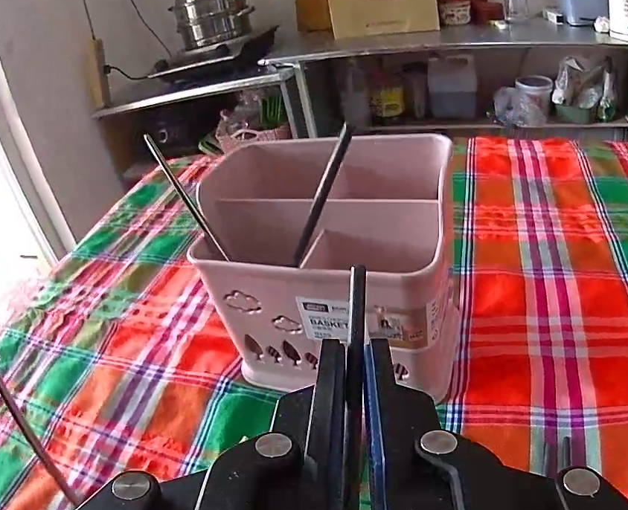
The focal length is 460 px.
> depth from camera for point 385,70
about 140 cm
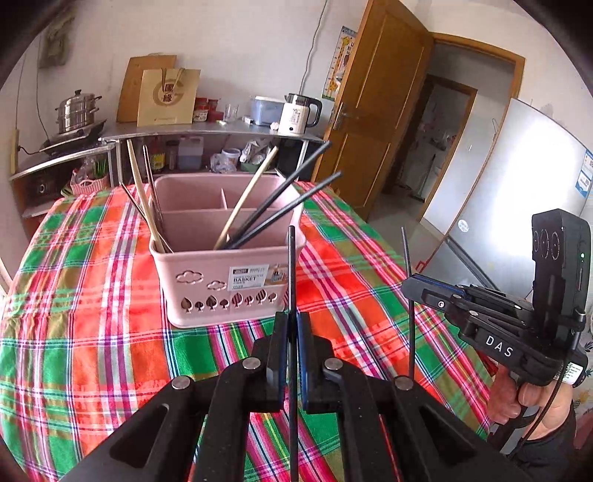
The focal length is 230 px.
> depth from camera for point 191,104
about 90 cm
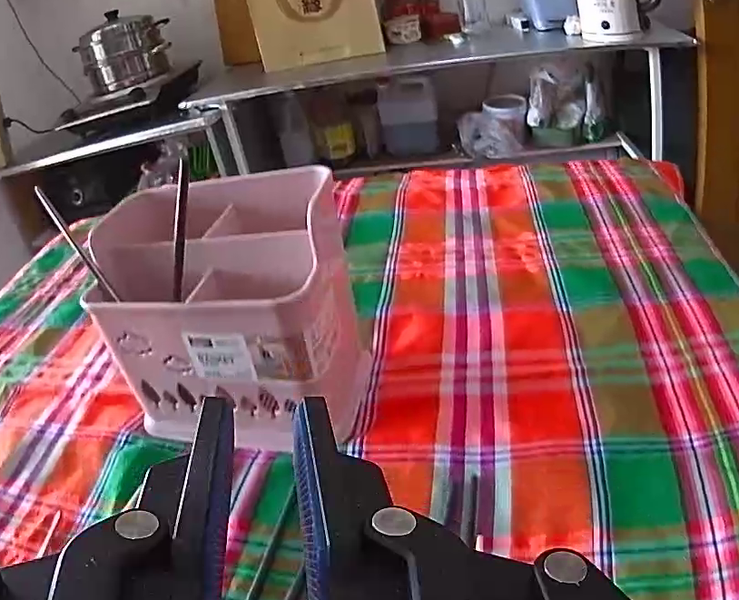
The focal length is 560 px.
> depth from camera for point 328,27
about 125 cm
